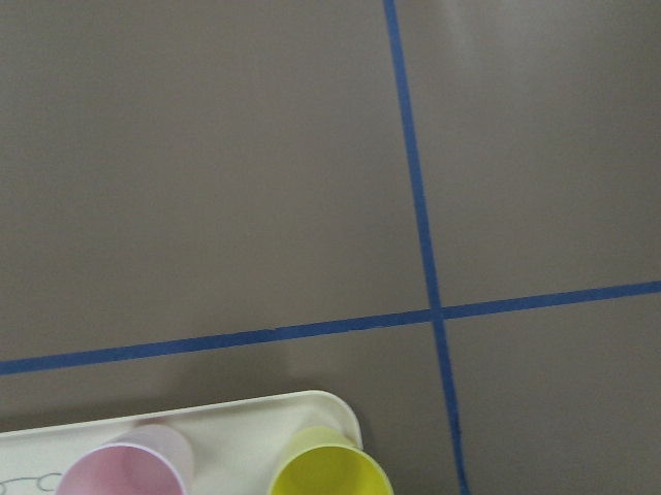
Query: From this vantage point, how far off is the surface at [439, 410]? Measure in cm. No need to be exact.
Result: 38 cm
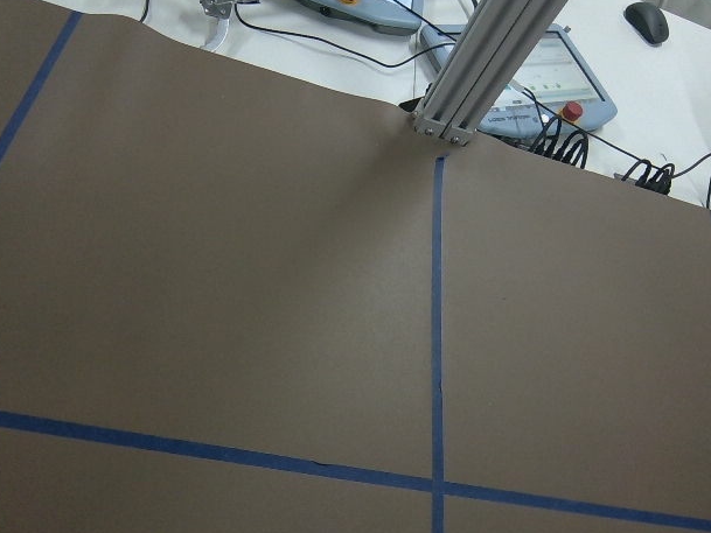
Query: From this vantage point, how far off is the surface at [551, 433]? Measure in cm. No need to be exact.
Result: 48 cm
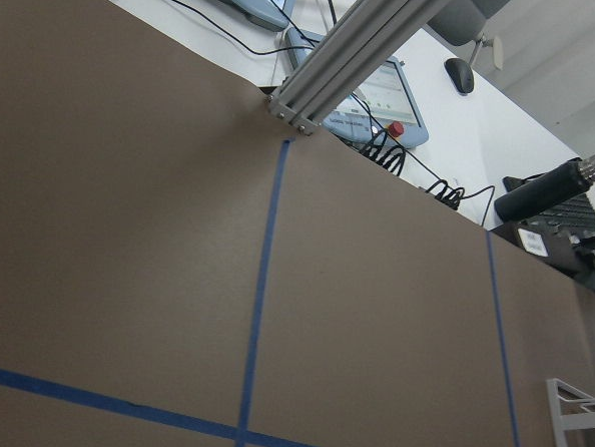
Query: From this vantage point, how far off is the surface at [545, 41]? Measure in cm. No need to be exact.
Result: 221 cm
